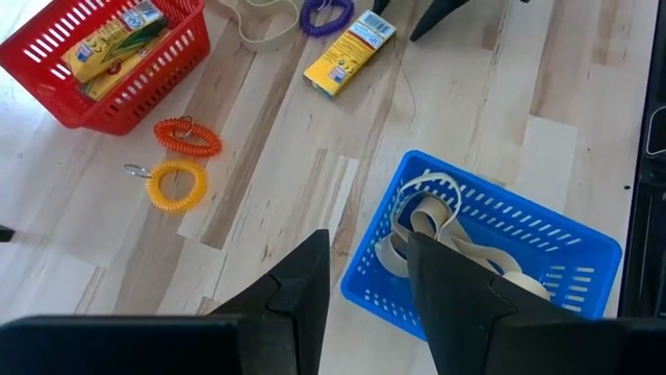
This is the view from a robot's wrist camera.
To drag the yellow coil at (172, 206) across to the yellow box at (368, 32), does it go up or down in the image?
up
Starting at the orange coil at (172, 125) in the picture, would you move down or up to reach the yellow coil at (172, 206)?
down
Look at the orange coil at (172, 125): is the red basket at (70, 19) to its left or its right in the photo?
left
